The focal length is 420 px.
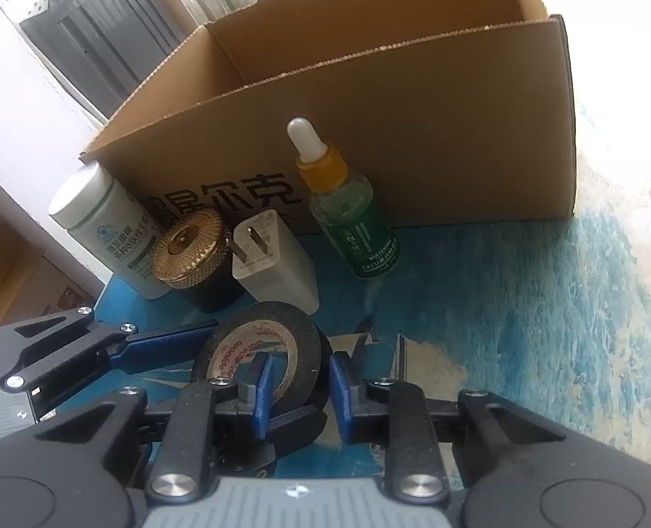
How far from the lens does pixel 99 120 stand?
1.024 meters

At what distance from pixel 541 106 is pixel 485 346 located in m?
0.116

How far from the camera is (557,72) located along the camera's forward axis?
0.145 metres

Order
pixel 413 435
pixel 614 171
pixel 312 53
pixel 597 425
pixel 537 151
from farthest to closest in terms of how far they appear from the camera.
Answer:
pixel 312 53 > pixel 614 171 > pixel 537 151 > pixel 597 425 > pixel 413 435

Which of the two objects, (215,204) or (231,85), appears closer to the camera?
(215,204)

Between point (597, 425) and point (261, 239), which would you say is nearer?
point (597, 425)

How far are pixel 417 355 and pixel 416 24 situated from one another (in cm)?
30.5

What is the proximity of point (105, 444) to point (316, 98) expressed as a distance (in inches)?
6.97

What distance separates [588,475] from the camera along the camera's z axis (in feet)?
0.178

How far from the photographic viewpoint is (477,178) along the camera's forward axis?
0.700 feet

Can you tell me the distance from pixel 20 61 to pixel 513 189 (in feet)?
3.539

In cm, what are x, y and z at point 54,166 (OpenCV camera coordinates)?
(-65.7, -24.4, 86.1)

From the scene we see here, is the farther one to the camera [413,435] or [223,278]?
[223,278]

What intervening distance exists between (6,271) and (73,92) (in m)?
0.517

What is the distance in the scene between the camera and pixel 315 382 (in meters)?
0.138

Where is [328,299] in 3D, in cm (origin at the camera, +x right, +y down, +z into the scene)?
(0.2, 2.1, 25.3)

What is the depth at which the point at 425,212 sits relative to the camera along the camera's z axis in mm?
246

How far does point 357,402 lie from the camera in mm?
100

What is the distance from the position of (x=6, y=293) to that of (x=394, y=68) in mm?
1121

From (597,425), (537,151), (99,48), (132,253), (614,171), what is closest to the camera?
(597,425)

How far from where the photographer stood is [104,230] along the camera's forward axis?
0.270 meters

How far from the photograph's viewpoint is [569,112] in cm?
16.1

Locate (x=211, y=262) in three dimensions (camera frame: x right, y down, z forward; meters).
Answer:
(-0.073, -0.001, 0.266)
